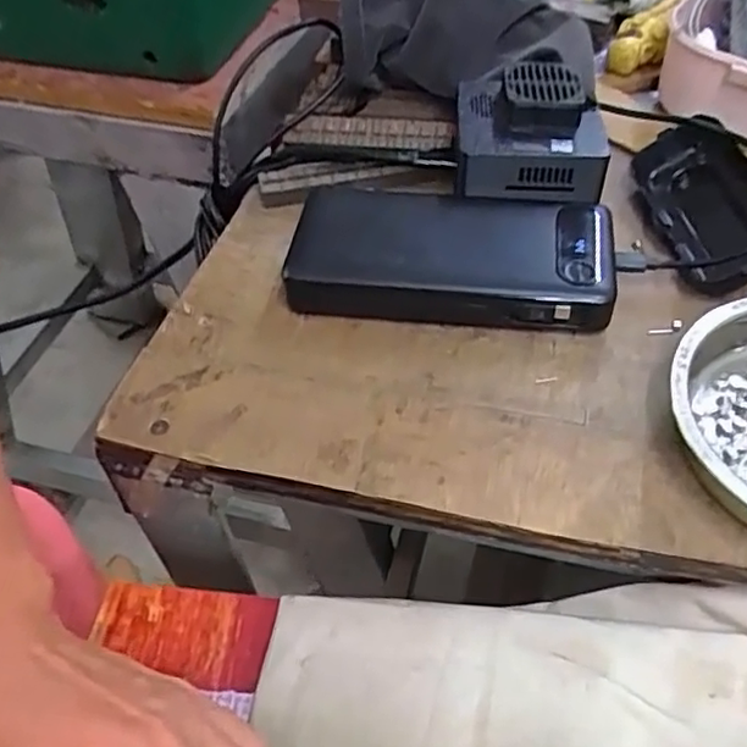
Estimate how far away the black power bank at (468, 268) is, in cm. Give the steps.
Opposite edges: (288, 249), (616, 272)
True span ≈ 16.0 cm
Span in the image = √((616 − 288)² + (272 − 249)²) = 329 px
Focal length ≈ 750 px
Depth = focal length × true span / span in the image = 750 × 16.0 / 329 = 36.5 cm
